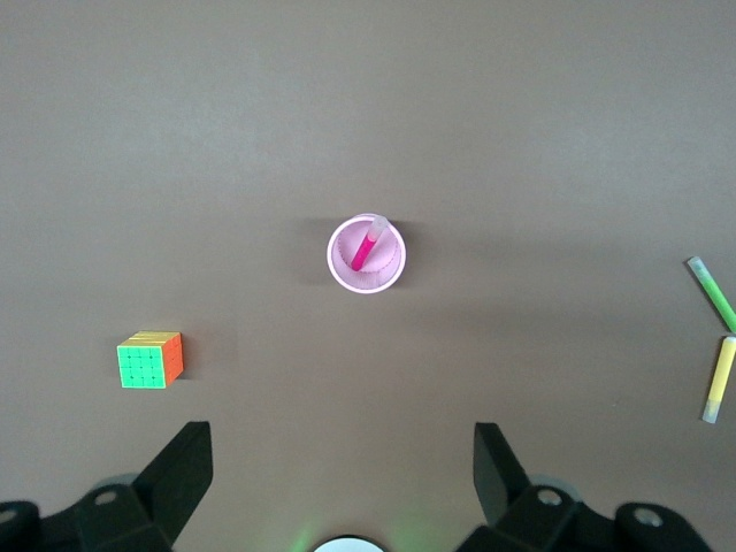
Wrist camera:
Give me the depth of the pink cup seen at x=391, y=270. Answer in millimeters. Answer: 556 millimeters.
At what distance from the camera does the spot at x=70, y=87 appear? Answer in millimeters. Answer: 573 millimeters.
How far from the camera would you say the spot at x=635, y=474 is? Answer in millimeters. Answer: 675 millimeters.
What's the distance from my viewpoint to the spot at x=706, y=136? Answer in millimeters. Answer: 575 millimeters.
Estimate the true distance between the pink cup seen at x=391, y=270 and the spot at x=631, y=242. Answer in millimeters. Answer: 336 millimeters.
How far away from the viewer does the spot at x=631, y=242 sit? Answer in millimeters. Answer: 604 millimeters.
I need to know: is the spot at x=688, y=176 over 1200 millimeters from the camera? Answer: No.
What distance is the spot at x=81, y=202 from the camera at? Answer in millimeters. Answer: 603 millimeters.
